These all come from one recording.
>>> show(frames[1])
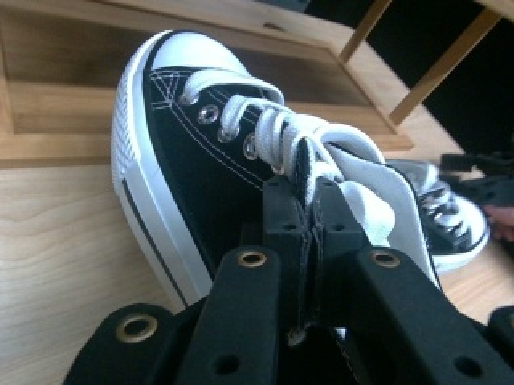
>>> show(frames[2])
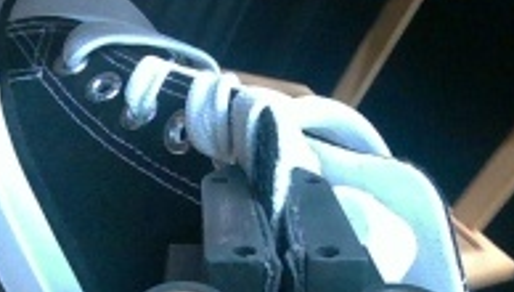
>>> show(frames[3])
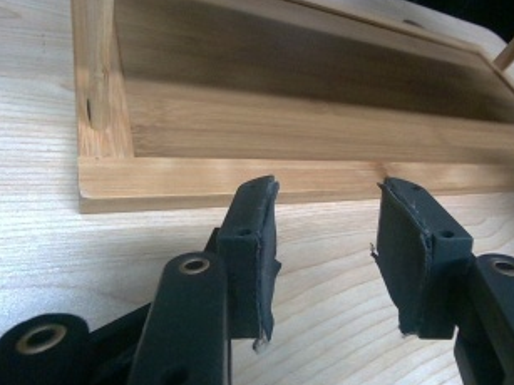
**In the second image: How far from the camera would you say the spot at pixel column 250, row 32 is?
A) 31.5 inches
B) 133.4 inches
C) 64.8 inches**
C

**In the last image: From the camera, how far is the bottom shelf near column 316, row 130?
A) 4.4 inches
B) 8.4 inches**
B

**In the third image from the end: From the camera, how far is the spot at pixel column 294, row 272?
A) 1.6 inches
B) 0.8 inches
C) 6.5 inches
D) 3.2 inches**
D

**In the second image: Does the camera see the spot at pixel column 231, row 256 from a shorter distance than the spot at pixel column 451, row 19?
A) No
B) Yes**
B

